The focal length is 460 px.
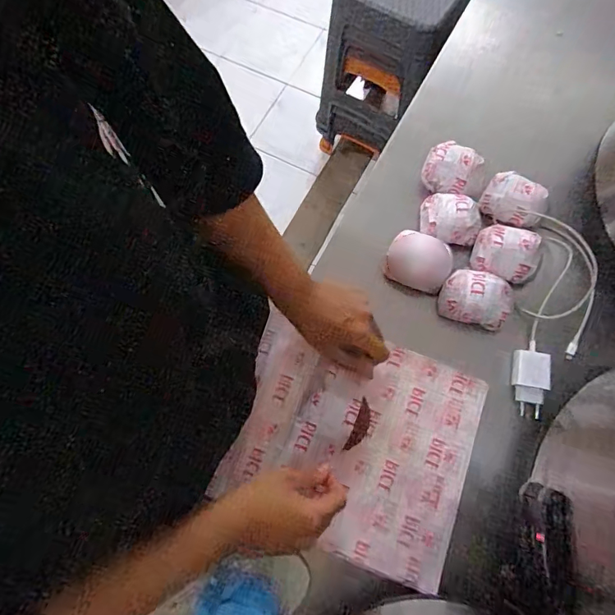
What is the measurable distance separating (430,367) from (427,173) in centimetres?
26.3

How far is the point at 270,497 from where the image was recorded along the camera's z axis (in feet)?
1.64

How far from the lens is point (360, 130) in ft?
4.66

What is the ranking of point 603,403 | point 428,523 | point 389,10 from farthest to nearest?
point 389,10 > point 428,523 > point 603,403

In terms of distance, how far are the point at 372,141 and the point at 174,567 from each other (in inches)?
51.97

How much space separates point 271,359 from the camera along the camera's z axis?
1.981ft

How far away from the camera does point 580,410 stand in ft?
1.68

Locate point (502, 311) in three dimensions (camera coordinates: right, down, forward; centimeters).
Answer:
(24.5, 0.4, 56.1)

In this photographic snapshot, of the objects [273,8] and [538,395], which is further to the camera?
[273,8]

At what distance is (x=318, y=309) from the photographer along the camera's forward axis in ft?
1.78

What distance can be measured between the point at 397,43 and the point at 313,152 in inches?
34.05

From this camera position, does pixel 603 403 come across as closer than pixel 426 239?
Yes

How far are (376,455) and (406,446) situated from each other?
0.04 metres

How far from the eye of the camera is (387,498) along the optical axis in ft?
1.84

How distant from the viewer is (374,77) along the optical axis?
1201 mm

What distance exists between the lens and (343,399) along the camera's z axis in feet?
1.81

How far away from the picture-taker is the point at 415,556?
53.9 centimetres

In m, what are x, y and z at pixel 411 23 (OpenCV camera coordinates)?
(0.245, -0.663, 1.009)

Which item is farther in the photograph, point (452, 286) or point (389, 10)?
point (389, 10)

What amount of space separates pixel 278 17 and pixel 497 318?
1.88 metres

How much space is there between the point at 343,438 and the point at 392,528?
0.12m

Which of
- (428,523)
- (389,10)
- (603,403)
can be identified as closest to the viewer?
(603,403)

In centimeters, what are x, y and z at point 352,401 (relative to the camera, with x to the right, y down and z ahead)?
(5.6, 11.1, 55.4)
